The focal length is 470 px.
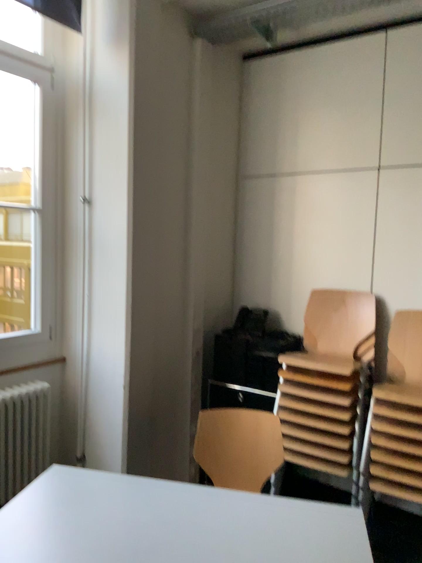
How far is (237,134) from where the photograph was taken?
3.44 m

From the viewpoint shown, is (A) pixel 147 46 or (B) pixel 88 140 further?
(B) pixel 88 140

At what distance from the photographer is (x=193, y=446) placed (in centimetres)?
236

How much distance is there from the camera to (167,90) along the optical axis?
2824 mm

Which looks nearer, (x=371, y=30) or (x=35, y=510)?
(x=35, y=510)

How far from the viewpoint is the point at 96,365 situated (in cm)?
279

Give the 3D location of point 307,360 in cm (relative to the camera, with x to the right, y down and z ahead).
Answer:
(60, 52, 288)

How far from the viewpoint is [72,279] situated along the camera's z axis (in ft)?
9.40

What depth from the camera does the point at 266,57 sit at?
331 centimetres

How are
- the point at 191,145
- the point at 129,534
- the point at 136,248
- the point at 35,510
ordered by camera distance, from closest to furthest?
the point at 129,534 < the point at 35,510 < the point at 136,248 < the point at 191,145

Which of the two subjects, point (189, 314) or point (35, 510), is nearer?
point (35, 510)

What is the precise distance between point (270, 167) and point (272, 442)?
6.21 ft

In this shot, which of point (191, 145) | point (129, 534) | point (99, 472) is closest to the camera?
point (129, 534)

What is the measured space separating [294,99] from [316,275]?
121 centimetres

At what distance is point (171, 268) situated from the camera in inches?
116

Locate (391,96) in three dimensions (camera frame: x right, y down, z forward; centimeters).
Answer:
(109, -108, 282)

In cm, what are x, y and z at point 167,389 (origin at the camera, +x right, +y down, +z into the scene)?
(-28, 73, 299)

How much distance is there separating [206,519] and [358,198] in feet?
6.99

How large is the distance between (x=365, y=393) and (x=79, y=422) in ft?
5.68

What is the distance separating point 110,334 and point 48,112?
136 centimetres

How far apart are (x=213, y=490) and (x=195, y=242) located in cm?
172

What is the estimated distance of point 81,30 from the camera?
2.82 meters

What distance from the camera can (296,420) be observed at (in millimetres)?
2619
